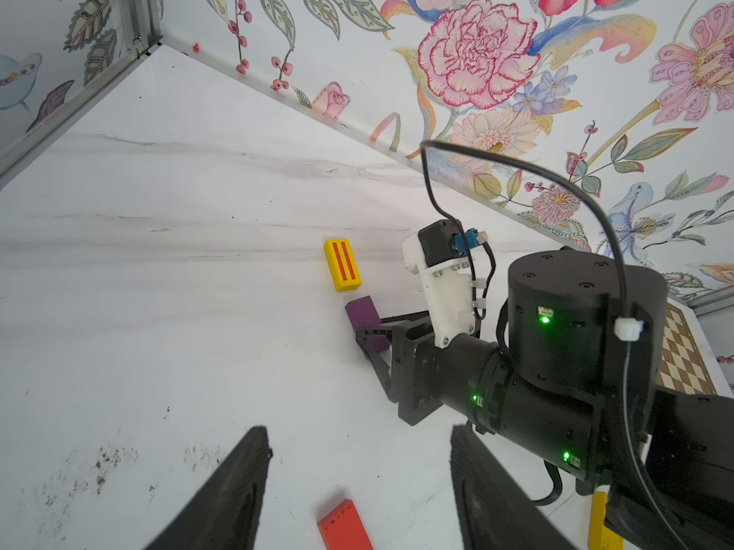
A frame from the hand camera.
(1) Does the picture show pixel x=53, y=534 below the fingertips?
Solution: yes
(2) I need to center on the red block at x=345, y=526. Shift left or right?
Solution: left
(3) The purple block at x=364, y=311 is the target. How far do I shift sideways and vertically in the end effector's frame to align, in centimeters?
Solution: right by 0.4 centimeters and down by 10.3 centimeters
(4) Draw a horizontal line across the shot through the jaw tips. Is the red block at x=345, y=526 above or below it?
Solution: below
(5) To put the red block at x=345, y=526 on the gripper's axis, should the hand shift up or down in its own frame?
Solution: down
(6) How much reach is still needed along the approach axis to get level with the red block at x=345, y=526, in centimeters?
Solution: 6.8 centimeters
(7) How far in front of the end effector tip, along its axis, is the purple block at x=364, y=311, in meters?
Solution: 0.220 meters
